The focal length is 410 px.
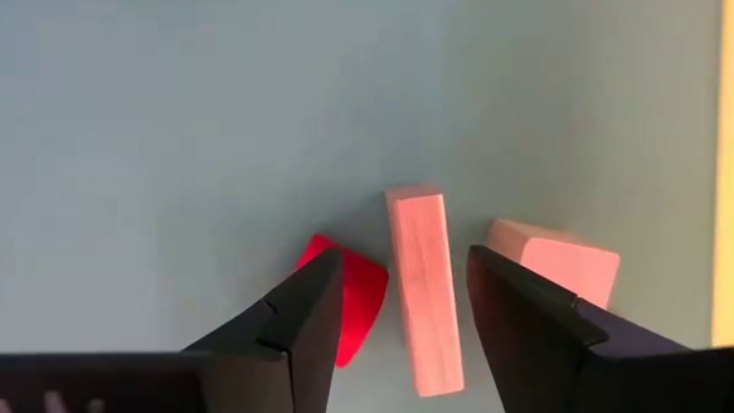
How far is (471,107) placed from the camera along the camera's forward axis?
13.9cm

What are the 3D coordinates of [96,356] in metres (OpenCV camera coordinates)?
(-0.024, 0.014, 0.037)

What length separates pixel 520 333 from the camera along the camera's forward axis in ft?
0.251

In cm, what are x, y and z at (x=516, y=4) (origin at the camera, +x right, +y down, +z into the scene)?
(5.0, -6.8, 13.4)

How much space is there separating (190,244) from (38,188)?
0.170 feet

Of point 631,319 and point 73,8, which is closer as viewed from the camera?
point 73,8

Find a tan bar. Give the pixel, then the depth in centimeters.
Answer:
[426, 291], 11.3 centimeters

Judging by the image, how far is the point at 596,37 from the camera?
0.450 ft

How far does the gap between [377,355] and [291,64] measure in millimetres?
106

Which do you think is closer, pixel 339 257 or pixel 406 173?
pixel 339 257

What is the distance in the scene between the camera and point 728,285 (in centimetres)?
14.6

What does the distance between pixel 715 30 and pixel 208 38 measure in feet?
0.568

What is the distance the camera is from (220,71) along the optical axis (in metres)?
0.133

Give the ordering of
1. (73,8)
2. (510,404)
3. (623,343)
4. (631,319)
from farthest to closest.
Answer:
1. (631,319)
2. (73,8)
3. (510,404)
4. (623,343)

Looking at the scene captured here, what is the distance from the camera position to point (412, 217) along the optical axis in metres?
0.111

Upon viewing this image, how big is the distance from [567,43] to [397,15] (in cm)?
5.9

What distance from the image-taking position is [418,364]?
11.5cm

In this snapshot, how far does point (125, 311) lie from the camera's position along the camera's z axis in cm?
14.4

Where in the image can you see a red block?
(349,301)
